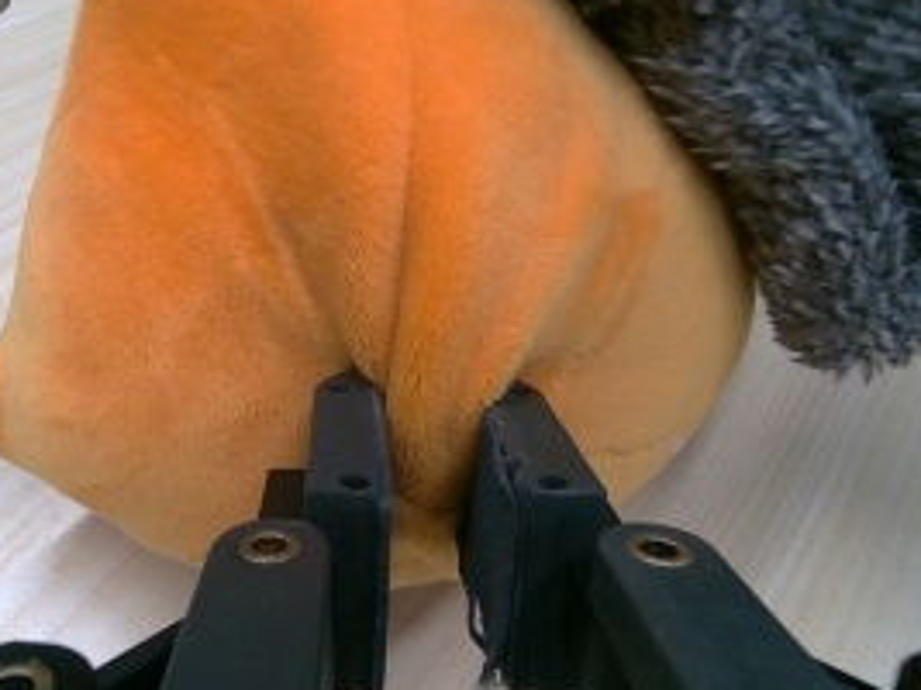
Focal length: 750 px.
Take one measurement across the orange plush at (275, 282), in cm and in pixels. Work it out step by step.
Real size ≈ 12.5 cm
Opposite edges: (18, 282), (750, 282)
Size in pixels = 750 - 18 = 732 px
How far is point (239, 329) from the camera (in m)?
0.108
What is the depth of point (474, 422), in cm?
9.4
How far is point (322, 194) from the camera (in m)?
0.104
